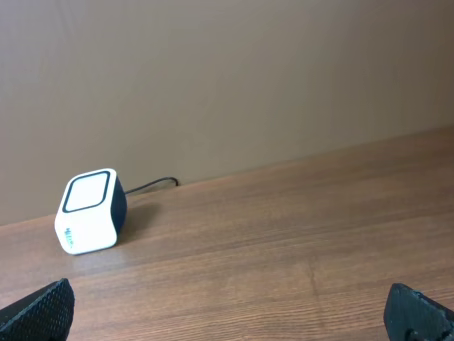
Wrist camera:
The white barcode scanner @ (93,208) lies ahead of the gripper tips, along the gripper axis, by 350 mm.
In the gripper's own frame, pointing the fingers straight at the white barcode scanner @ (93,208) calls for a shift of 206 mm to the left and 171 mm down.
